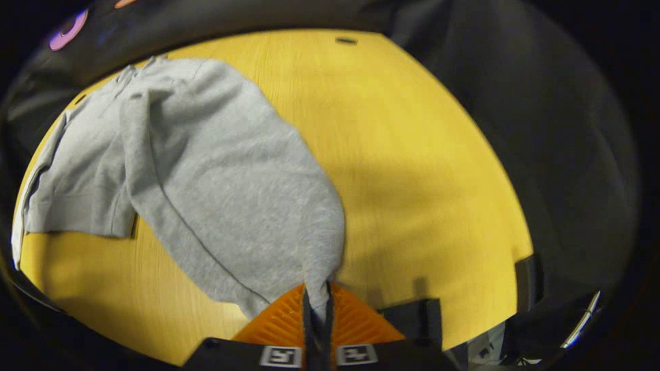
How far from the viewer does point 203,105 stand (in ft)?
0.692

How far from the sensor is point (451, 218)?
197mm

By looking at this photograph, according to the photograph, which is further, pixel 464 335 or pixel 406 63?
pixel 406 63

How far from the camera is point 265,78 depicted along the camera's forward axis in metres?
0.275

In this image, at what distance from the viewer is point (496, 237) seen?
0.191m

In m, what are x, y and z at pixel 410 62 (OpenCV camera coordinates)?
(0.163, -0.278, 0.348)

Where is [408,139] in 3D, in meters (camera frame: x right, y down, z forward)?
(0.092, -0.061, 0.239)

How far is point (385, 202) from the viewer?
7.76 inches

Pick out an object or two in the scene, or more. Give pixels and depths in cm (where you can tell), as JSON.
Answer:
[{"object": "yellow wooden bench", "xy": [422, 150], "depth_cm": 23.5}, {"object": "grey garment", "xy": [101, 150]}]

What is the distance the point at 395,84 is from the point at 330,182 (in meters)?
0.222

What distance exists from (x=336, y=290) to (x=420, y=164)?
17.1 cm

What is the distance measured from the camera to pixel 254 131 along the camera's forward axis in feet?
0.681

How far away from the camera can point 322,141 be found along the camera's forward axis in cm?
22.1

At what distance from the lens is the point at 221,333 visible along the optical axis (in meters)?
0.119

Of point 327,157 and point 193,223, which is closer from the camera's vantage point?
point 193,223

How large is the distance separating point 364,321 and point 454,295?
0.417ft

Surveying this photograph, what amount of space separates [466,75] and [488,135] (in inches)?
10.15
